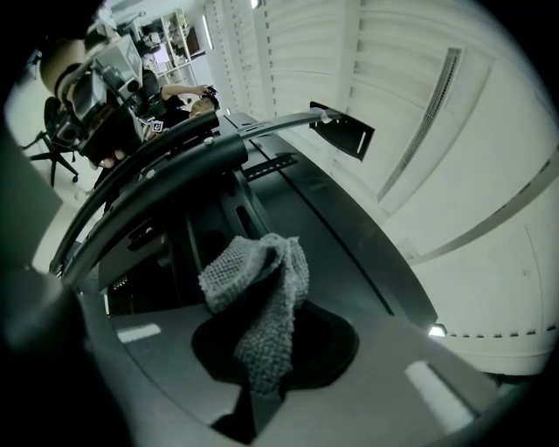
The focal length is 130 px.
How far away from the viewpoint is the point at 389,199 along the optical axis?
101.8cm

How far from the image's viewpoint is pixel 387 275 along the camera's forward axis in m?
0.198

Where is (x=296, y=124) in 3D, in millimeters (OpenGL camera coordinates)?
(36, 227, -260)

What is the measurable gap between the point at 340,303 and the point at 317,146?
2.183 meters

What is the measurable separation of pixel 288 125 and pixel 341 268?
0.310 metres

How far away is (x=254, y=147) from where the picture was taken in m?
0.377

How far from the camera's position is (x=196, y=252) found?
138mm

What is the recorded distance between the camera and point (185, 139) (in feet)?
0.834

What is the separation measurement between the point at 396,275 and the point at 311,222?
20.6 cm

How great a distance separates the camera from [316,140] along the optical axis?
5.837 feet

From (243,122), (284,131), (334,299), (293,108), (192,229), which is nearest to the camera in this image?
(192,229)

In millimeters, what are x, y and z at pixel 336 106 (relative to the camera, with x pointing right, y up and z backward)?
(606, 1272, -1084)

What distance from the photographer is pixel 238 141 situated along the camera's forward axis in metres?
0.157

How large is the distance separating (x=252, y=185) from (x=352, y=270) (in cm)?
26.0

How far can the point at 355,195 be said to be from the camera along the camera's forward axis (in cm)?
174.3

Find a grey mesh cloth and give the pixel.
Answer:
(277, 313)

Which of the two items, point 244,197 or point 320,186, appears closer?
point 244,197

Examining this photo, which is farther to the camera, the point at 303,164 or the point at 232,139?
the point at 303,164
